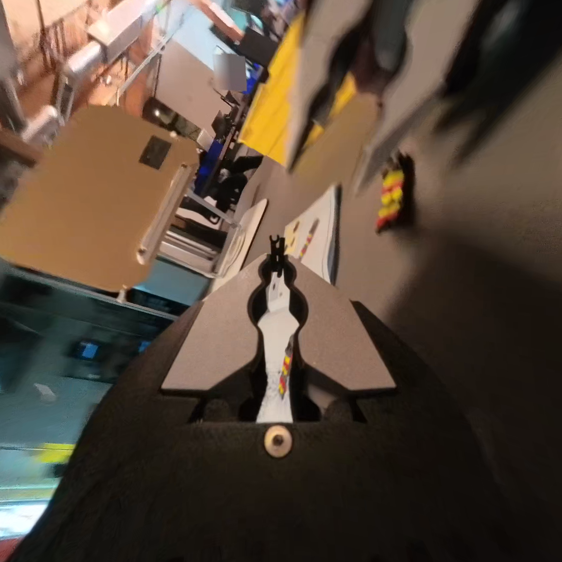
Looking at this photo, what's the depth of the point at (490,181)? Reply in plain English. Its depth is about 13.1 cm.
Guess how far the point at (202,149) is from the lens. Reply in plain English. It's roughly 227.4 cm from the lens.
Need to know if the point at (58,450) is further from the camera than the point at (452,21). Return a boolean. true
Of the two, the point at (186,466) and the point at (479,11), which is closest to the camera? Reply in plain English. That would be the point at (186,466).
